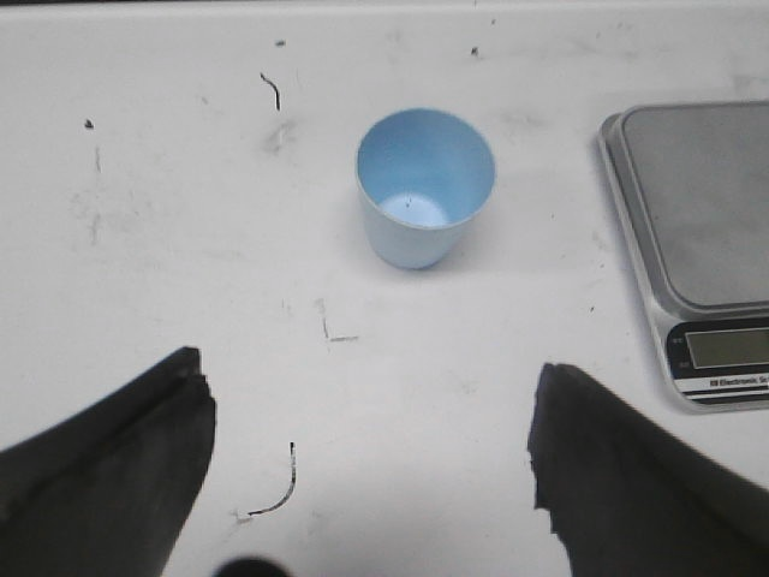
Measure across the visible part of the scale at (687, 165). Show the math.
Actual size ≈ 19.0 cm
Opposite edges: (683, 105), (683, 398)
Apparent size = 398 − 105 = 293 px
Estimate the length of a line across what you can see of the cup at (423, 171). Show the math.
Actual size ≈ 9.3 cm
Opposite edges: (370, 245), (461, 119)
Apparent size = √((461 − 370)² + (245 − 119)²) = 155 px
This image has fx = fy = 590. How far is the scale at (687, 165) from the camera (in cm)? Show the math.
Depth = focal length × actual size ÷ apparent size = 590 × 19.0 ÷ 293 = 38.3 cm
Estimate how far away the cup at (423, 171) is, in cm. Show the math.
Depth = focal length × actual size ÷ apparent size = 590 × 9.3 ÷ 155 = 35.4 cm
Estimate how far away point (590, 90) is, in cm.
44.3
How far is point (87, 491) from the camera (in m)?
0.07
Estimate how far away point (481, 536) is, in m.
0.32
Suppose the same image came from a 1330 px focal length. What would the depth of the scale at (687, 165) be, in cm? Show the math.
Depth = focal length × actual size ÷ apparent size = 1330 × 19.0 ÷ 293 = 86.2 cm
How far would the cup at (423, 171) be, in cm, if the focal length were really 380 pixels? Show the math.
Depth = focal length × actual size ÷ apparent size = 380 × 9.3 ÷ 155 = 22.8 cm
